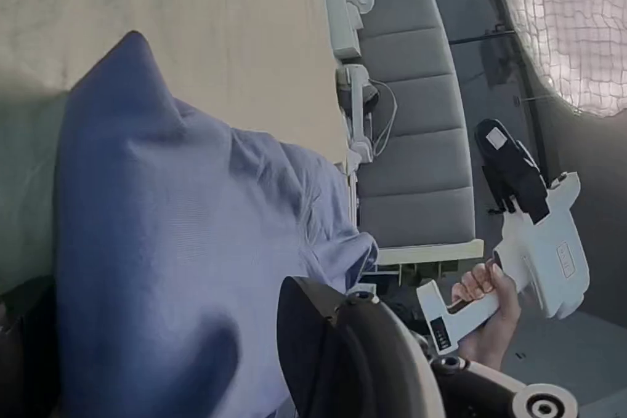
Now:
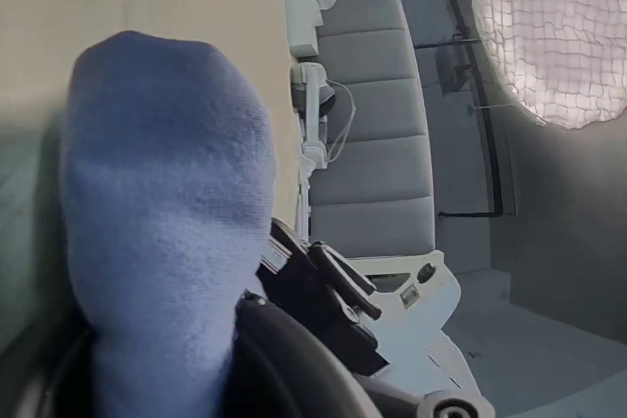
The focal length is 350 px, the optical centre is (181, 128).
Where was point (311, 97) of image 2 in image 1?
[356, 96]
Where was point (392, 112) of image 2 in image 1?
[431, 107]
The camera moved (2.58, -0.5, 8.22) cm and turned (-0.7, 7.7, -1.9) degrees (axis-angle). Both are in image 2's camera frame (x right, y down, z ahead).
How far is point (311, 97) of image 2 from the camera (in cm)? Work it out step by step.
Same point in image 1: (356, 96)
Lens distortion: too large to triangulate
Estimated depth: about 75.4 cm
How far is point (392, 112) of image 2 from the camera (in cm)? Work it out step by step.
Same point in image 1: (431, 107)
Lens distortion: too large to triangulate
Estimated depth: about 83.1 cm
